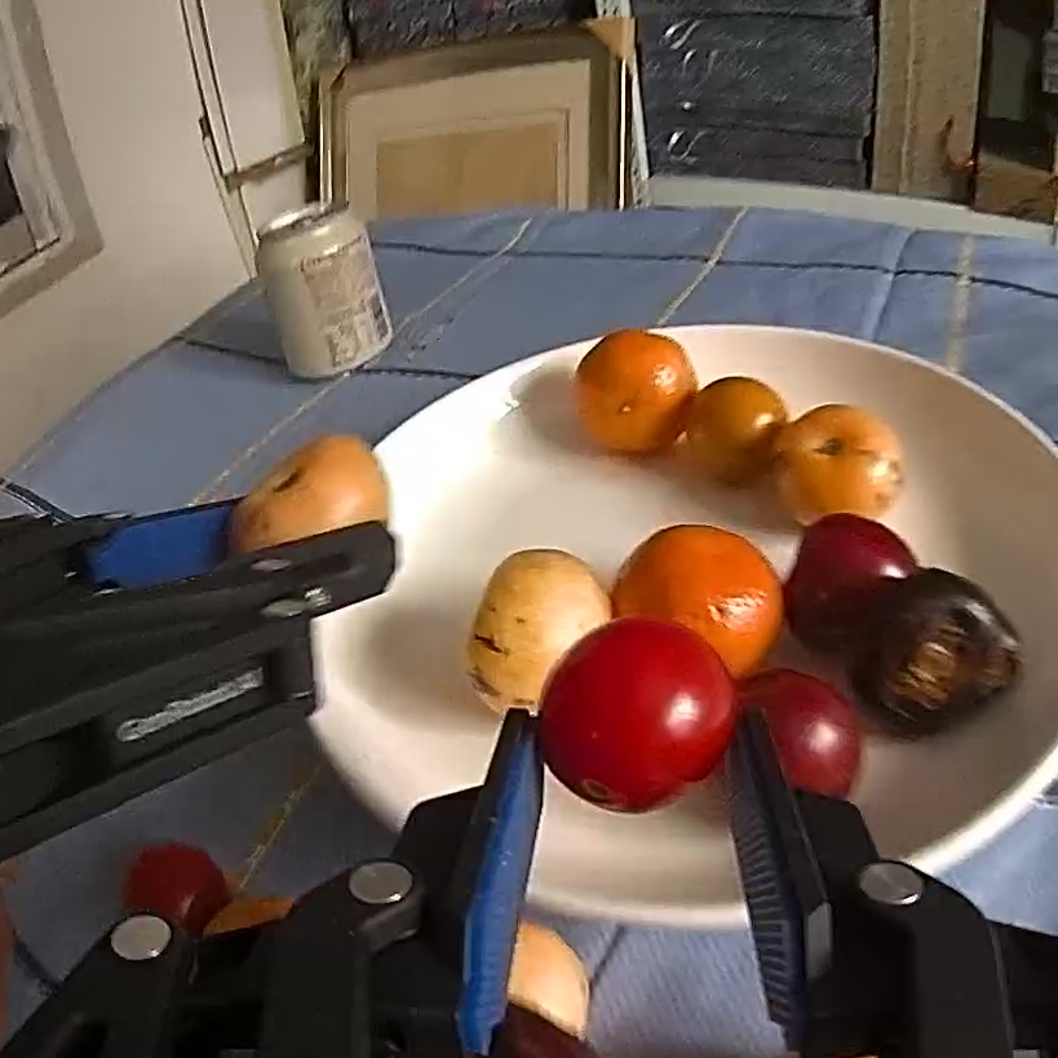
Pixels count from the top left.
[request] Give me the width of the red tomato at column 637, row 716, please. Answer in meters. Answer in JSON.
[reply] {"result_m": 0.03}
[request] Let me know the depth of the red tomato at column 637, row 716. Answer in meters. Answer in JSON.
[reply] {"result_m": 0.11}
